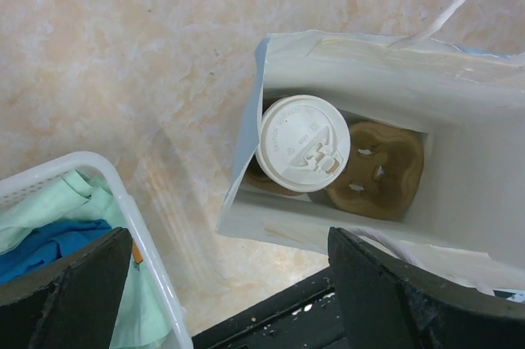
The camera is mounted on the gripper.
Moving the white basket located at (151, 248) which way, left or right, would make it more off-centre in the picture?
left
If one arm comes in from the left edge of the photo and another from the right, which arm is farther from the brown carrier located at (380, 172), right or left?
left
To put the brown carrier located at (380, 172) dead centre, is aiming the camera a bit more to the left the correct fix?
no
